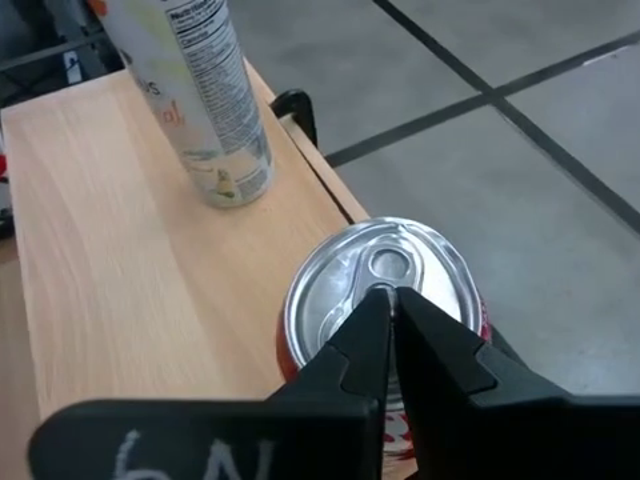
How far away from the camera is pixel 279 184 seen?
0.302 m

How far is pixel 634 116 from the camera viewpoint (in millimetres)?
1632

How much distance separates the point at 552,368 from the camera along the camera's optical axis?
1154 millimetres

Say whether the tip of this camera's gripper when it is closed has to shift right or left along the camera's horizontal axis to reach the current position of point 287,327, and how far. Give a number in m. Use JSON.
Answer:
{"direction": "left", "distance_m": 0.028}

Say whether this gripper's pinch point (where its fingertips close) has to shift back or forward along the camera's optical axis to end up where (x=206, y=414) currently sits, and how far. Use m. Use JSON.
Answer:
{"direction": "back", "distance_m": 0.072}

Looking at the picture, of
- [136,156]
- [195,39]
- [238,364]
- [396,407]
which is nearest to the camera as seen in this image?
[396,407]

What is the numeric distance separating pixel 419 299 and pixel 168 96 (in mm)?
178

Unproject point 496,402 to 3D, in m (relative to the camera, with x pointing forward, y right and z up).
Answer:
(0.054, 0.023, -0.021)

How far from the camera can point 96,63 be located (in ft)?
4.648

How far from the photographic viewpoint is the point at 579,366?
1149 millimetres

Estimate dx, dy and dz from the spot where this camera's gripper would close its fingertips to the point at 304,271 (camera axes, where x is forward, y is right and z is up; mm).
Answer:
(13, -24, 9)

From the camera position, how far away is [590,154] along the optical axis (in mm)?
1555

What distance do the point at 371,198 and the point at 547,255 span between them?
618 millimetres

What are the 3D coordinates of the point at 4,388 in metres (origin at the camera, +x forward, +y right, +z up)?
(0.399, -0.272, -0.129)

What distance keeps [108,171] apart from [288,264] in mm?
159

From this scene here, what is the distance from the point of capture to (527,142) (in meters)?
1.613

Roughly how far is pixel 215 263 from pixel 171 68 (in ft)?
0.379

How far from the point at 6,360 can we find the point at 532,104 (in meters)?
1.879

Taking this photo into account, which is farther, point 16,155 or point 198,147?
point 16,155

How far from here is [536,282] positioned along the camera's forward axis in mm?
1297

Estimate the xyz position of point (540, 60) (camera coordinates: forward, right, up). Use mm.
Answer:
(1871, 1001, 814)

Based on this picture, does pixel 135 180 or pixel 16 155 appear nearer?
pixel 135 180

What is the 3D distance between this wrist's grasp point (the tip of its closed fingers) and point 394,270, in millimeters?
12

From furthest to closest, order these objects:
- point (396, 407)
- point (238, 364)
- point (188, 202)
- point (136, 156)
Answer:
point (136, 156) → point (188, 202) → point (238, 364) → point (396, 407)

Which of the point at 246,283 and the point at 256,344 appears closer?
the point at 256,344

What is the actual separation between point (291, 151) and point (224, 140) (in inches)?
3.14

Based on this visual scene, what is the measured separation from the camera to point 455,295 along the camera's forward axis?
4.34 inches
